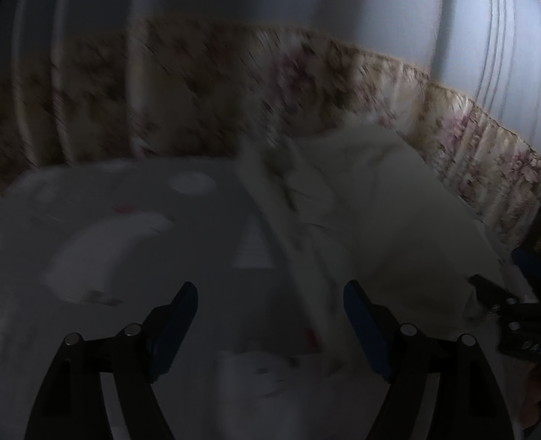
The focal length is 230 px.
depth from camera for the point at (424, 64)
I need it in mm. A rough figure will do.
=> 315 mm.
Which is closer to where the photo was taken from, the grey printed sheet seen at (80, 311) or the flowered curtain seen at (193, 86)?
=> The grey printed sheet, by the look of it.
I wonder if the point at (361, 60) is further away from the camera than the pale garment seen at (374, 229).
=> Yes.
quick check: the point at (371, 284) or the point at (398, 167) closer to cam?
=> I'd say the point at (371, 284).
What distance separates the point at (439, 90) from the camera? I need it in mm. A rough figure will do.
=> Looks like 415 mm.
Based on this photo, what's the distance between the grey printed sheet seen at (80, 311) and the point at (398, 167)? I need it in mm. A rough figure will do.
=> It comes to 350 mm.
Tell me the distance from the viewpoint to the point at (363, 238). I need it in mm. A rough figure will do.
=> It's roughly 172 mm from the lens.
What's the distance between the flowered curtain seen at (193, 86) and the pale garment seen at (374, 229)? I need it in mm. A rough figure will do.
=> approx 366 mm
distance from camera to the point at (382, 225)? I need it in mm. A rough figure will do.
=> The point at (382, 225) sits about 181 mm away.
